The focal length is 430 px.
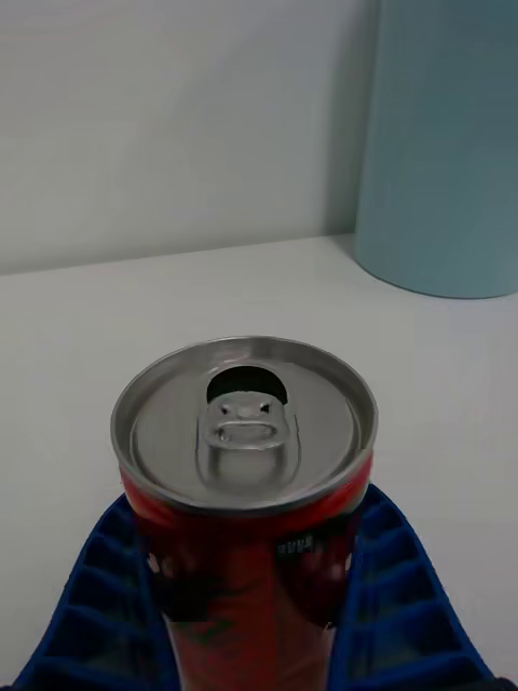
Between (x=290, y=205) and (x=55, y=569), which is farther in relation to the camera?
(x=290, y=205)

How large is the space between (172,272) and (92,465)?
0.20 m

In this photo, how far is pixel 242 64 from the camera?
32.2cm

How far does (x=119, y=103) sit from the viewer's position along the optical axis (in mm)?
316

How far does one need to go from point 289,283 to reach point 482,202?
0.477ft

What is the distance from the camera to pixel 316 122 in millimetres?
360

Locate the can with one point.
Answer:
[245, 507]

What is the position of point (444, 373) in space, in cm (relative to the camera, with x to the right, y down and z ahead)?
(10.8, 1.5, 24.6)

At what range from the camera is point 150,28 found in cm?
29.6

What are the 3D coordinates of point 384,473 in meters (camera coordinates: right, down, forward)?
(0.056, 0.055, 0.186)

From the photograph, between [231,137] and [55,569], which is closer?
[55,569]

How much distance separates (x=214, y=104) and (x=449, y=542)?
13.19 inches

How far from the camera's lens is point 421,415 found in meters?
0.22

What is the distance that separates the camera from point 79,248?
14.56 inches

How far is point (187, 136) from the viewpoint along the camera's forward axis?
0.34 m

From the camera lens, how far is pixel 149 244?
385 millimetres

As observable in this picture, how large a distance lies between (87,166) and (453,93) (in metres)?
0.27

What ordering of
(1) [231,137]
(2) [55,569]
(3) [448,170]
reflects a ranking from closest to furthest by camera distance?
(2) [55,569] < (3) [448,170] < (1) [231,137]
